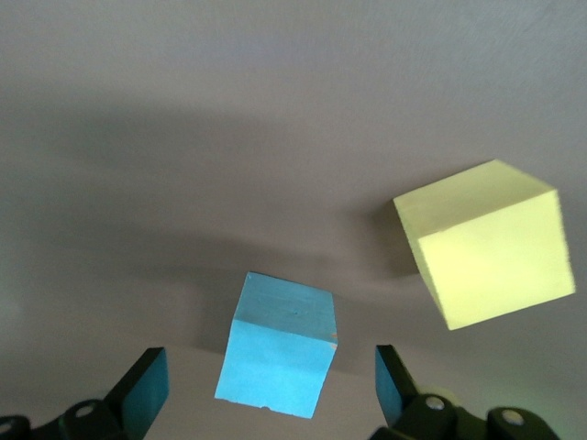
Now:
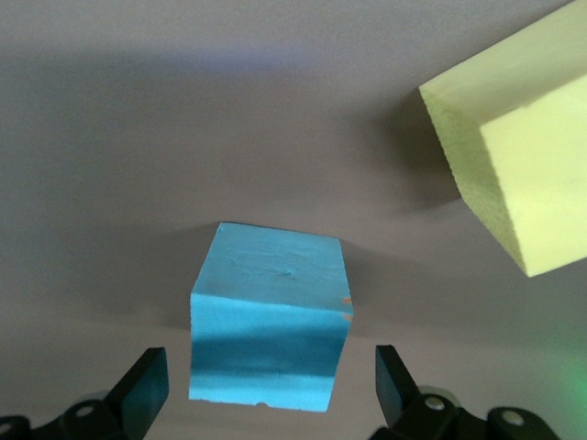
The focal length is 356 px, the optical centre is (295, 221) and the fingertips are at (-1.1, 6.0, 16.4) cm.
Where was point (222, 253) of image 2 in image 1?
[251, 294]
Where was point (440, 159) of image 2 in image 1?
[406, 246]
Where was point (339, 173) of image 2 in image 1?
[336, 247]
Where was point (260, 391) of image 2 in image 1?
[266, 397]
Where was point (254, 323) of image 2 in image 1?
[270, 345]
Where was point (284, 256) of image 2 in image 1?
[293, 301]
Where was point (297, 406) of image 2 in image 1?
[291, 412]
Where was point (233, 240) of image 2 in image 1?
[258, 286]
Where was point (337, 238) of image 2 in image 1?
[330, 292]
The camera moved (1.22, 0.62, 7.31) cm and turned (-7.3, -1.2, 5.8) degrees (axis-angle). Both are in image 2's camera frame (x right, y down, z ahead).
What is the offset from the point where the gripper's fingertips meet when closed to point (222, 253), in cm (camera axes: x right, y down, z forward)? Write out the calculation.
Same point in image 1: (251, 294)
Lens distortion: small
Corrected for the turn = (251, 294) rotated by (7.3, 1.2, -5.8) degrees = (264, 251)
Shift in x = 264 - 222 = 42 px
Pixels from centre = 264 - 295 = -31 px
Depth = (focal length * move right - pixels from centre * move ahead) / shift = (356 * 1.22 - (-31) * 7.31) / 42 = (434.32 - (-226.61)) / 42 = 660.93 / 42 = 15.7 cm
Right of the camera = (x - centre x) * depth / focal length = (222 - 295) * 15.7 / 356 = -3.2 cm
Down from the camera = (y - centre y) * depth / focal length = (253 - 221) * 15.7 / 356 = 1.4 cm
Offset = (right, down, depth) - fingertips = (-3.2, 1.4, 15.7) - (-1.1, 6.0, 16.4) = (-2.1, -4.6, -0.7) cm
Between the fingers? no
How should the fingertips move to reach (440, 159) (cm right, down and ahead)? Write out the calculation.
Same point in image 1: (406, 246)
Lens distortion: small
Corrected for the turn = (406, 246) rotated by (7.3, 1.2, -5.8) degrees = (414, 189)
Shift in y = 189 - 159 = 30 px
Pixels from centre = 189 - 221 = -32 px
Depth = (focal length * move down - pixels from centre * move ahead) / shift = (356 * 0.62 - (-32) * 7.31) / 30 = (220.72 - (-233.92)) / 30 = 454.64 / 30 = 15.2 cm
Right of the camera = (x - centre x) * depth / focal length = (440 - 295) * 15.2 / 356 = 6.2 cm
Down from the camera = (y - centre y) * depth / focal length = (159 - 221) * 15.2 / 356 = -2.6 cm
Offset = (right, down, depth) - fingertips = (6.2, -2.6, 15.2) - (-1.1, 6.0, 16.4) = (7.3, -8.6, -1.2) cm
Between the fingers? no
